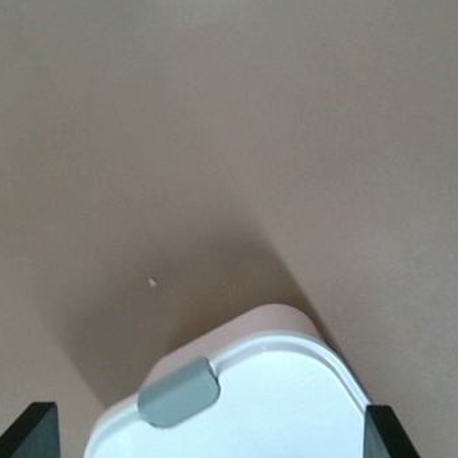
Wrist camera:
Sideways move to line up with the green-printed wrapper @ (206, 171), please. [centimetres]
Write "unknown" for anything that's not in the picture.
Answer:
unknown
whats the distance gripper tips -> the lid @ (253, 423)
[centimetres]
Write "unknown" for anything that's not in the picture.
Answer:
Around 25.4 centimeters to the lid @ (253, 423).
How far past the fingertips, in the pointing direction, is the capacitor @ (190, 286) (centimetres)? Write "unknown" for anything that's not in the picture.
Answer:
unknown
